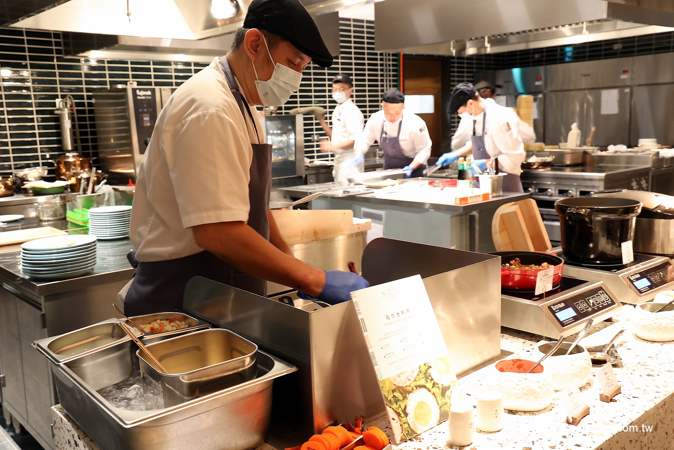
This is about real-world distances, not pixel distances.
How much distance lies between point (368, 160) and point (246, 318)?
6.19m

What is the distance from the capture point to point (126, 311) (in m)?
1.62

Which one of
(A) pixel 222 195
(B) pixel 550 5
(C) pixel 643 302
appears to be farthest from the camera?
(B) pixel 550 5

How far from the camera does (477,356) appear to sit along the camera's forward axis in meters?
1.37

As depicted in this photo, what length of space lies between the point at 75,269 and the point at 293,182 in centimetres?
402

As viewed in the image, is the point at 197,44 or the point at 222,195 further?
the point at 197,44

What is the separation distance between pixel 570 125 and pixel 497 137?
3.87 metres

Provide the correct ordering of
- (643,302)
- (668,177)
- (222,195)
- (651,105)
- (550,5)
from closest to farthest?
(222,195), (643,302), (550,5), (668,177), (651,105)

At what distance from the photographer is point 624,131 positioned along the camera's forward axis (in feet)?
25.6

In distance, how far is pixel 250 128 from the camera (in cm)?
152

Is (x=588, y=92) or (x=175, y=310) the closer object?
(x=175, y=310)

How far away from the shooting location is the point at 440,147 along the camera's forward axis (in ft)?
30.1

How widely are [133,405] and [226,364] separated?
0.70ft

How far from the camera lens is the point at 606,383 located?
1.20m

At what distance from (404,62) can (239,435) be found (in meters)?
8.04

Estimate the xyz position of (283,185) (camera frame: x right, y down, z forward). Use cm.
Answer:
(-59, -43, 612)

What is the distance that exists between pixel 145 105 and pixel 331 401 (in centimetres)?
433

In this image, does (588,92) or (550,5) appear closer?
(550,5)

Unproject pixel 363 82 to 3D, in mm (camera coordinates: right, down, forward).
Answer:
(383, -2031, 7977)

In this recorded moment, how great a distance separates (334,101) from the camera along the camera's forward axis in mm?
7754

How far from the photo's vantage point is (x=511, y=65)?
9.64m

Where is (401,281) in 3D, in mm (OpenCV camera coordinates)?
(133, 115, 1147)

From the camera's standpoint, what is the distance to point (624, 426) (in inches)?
42.5
